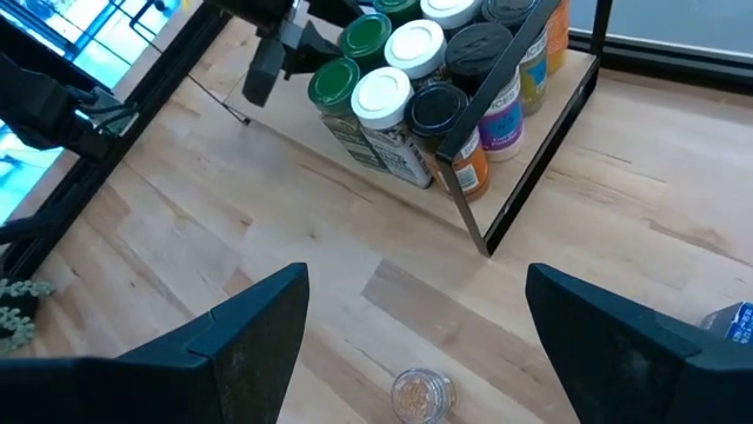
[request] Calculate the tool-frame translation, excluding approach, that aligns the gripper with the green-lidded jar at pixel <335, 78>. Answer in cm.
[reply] left: 4.8 centimetres, then up: 5.1 centimetres
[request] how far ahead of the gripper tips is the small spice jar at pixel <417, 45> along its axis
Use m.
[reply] 0.201 metres
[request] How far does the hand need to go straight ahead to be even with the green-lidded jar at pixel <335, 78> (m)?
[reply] 0.213 metres
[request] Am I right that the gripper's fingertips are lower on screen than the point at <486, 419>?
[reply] no
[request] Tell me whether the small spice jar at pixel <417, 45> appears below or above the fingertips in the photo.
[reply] above
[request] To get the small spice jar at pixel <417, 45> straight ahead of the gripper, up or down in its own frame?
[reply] up
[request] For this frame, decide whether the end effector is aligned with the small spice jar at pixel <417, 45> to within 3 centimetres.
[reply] no
